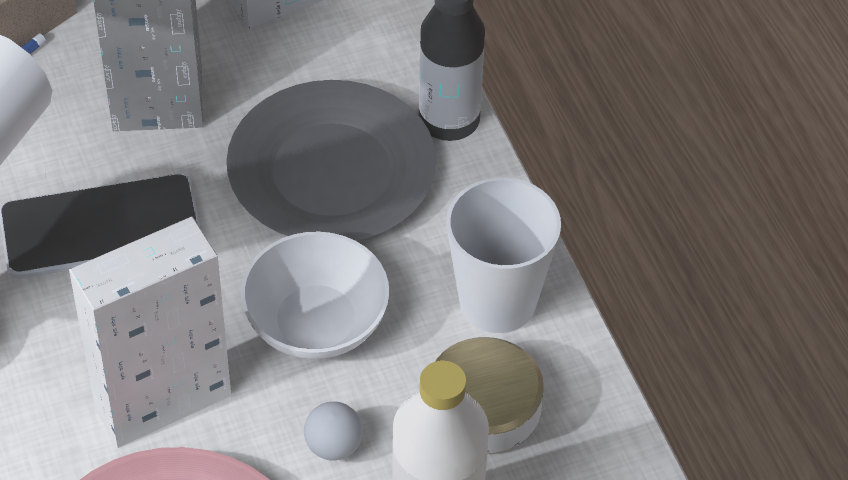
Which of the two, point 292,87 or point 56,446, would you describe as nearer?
point 56,446

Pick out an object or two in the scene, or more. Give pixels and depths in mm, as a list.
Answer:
- cup (501, 238): 1726 mm
- box (153, 330): 1567 mm

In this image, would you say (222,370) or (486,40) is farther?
(486,40)

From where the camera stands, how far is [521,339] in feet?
5.638

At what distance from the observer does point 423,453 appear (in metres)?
1.491

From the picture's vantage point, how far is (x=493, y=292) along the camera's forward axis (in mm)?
1666

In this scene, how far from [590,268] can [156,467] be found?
1290mm

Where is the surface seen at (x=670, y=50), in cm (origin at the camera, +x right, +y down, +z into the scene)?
(33.5, -25.7, 306.6)

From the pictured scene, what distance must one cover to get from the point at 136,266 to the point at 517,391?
11.88 inches

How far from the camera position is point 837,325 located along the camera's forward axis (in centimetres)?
279.8

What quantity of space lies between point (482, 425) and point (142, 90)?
0.461 m

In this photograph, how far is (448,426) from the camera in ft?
4.853

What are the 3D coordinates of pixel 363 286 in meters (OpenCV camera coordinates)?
(-0.046, 0.036, 1.728)

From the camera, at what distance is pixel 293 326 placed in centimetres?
171.7

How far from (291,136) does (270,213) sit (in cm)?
8.7

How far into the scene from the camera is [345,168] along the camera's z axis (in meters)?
1.810

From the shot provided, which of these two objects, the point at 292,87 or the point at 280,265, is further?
the point at 292,87

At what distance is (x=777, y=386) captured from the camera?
274.3 centimetres
